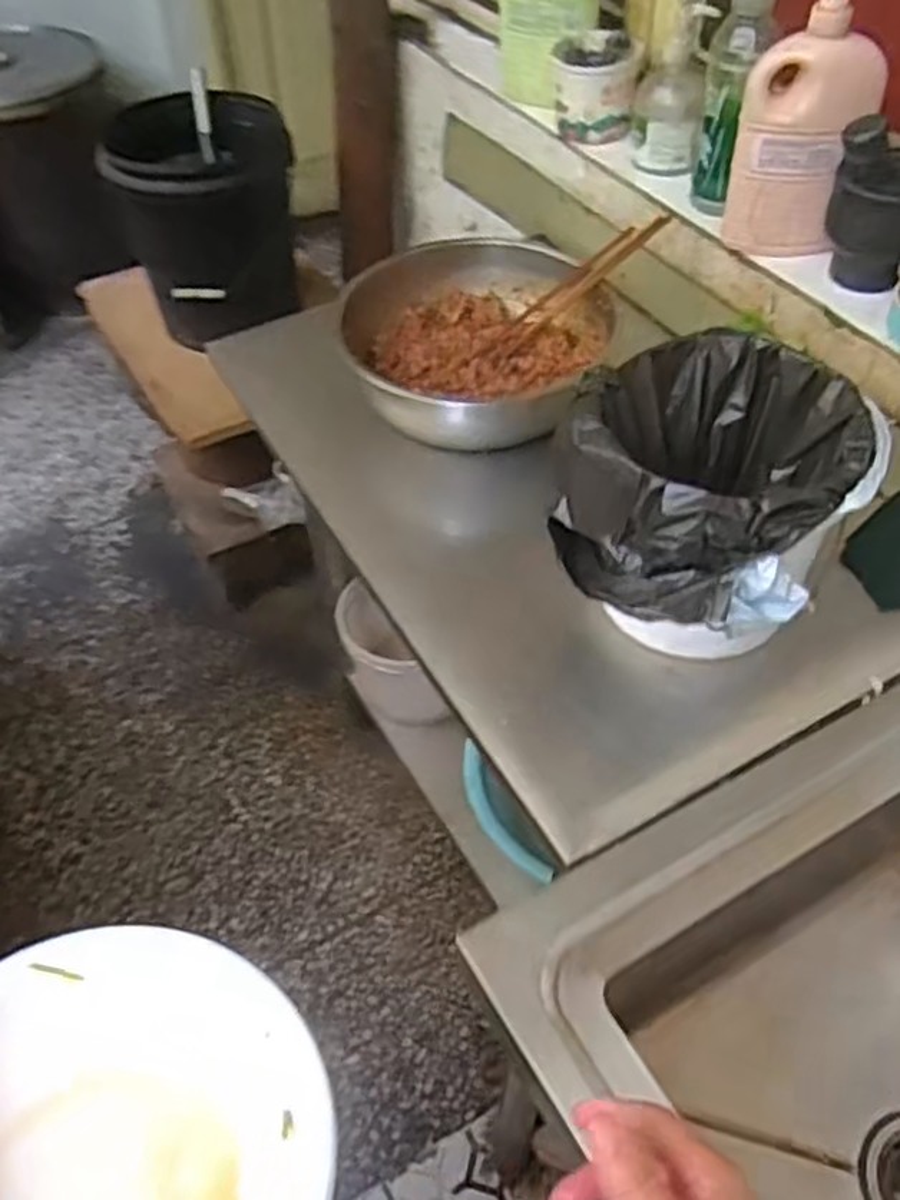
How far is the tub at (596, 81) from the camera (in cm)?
115.5
